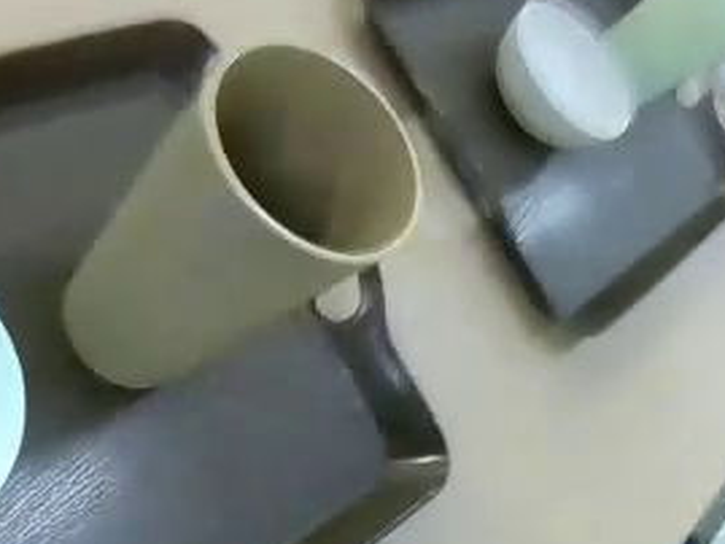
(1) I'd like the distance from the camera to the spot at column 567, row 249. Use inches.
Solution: 26.6in
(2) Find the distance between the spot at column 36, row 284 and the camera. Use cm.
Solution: 42.2cm
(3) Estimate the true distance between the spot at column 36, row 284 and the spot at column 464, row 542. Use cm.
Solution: 26.7cm
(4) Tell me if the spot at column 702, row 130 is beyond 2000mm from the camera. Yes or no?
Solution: no
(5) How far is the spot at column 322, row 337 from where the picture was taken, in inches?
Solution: 20.1in
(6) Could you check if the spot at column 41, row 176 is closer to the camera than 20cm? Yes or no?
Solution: no
